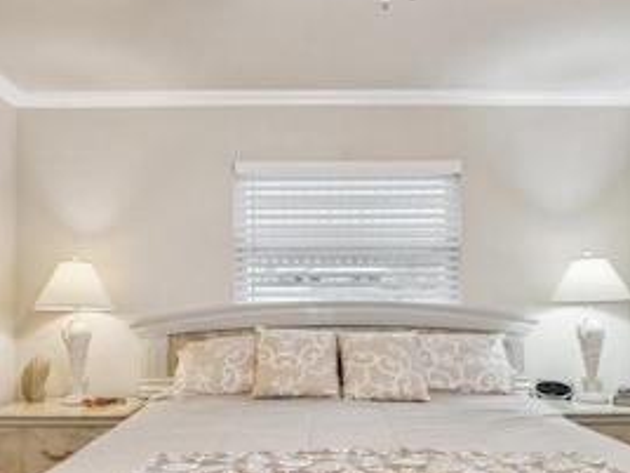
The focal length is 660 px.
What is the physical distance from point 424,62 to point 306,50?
610 mm

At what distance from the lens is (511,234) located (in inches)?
154

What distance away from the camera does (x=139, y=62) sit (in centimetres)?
340

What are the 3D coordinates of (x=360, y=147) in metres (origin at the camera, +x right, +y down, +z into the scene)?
(0.26, -0.50, 3.95)

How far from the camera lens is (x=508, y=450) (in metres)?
2.05

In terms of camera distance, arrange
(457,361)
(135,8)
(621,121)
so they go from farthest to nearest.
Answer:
(621,121) → (457,361) → (135,8)

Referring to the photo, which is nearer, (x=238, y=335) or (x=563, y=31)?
(x=563, y=31)

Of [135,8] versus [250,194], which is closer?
[135,8]

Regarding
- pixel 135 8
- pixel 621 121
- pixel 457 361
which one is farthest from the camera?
pixel 621 121

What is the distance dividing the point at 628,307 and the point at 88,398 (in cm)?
313

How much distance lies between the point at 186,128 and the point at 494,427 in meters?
2.45

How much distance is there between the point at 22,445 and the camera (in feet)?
10.3

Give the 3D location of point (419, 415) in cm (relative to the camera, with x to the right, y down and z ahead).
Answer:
(43, 74, 266)

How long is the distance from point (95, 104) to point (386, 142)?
5.58ft

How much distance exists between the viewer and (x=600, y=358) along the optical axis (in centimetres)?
377

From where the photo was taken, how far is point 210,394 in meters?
3.20

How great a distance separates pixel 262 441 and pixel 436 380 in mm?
1373

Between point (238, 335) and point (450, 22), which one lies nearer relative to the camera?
point (450, 22)

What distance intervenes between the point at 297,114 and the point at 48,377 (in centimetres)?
207

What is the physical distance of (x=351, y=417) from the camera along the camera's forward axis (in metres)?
2.61

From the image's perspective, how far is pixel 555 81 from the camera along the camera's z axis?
3762 mm

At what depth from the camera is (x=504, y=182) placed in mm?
3952

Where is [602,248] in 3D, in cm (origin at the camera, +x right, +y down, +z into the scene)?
(168, 9, 394)
